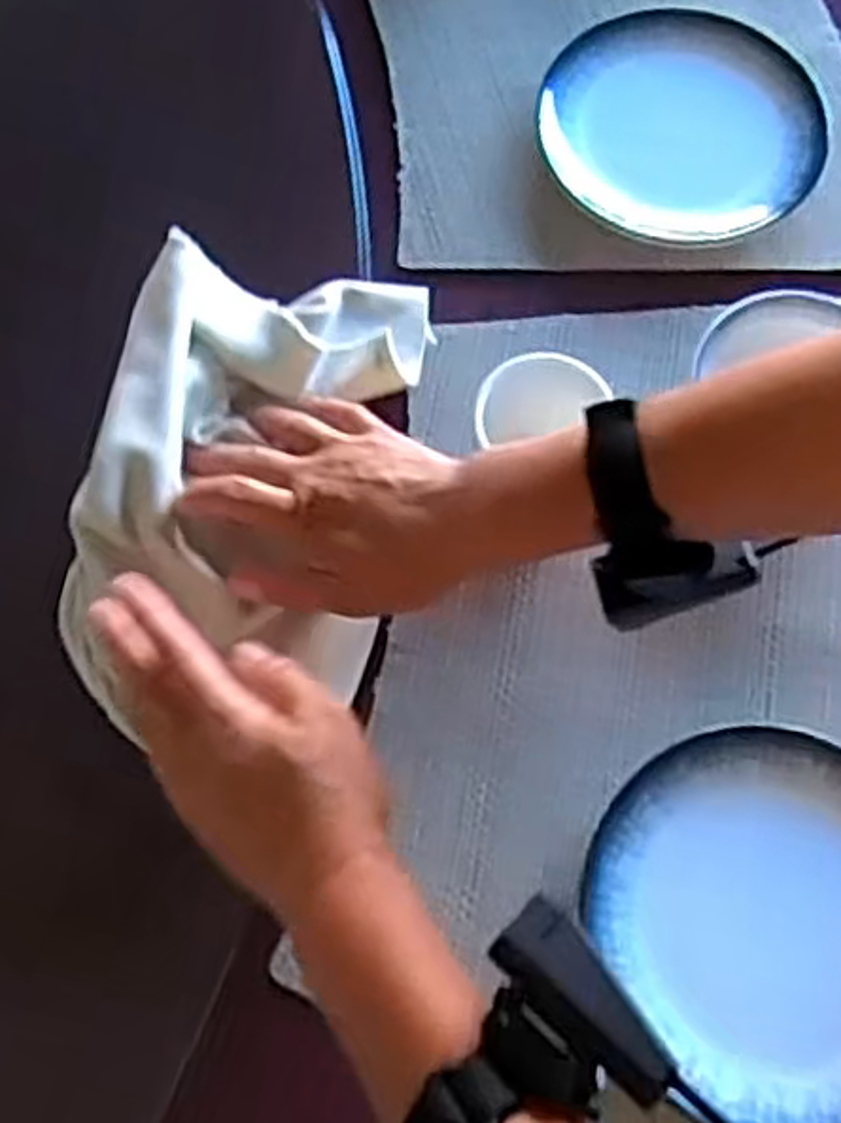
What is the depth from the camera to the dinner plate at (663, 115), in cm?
73.1
